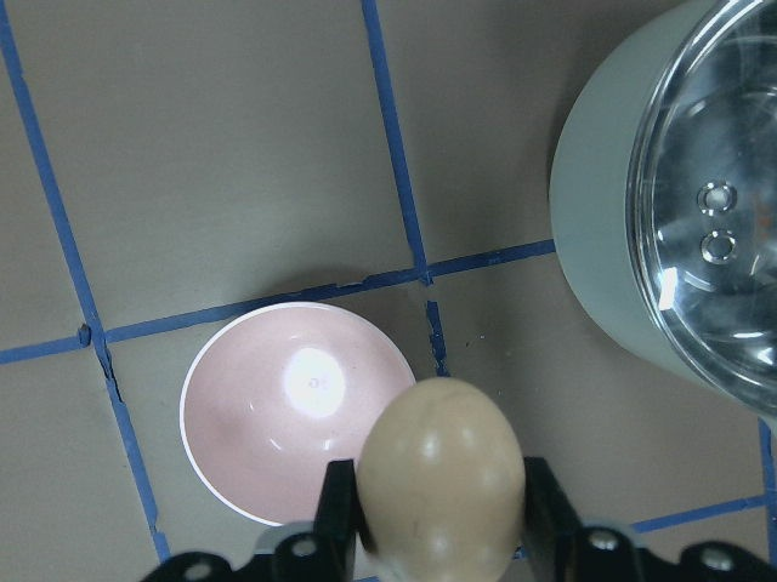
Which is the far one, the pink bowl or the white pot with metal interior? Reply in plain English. The pink bowl.
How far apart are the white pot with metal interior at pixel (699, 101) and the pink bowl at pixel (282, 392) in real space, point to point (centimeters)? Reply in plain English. Around 33.2 centimetres.
